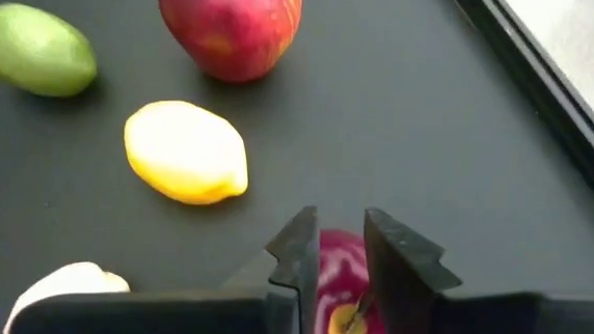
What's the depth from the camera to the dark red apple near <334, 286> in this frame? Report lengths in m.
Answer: 0.114
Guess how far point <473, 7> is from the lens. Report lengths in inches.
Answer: 10.4
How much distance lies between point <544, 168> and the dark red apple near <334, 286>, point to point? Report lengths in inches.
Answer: 7.5
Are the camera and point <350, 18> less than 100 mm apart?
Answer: no
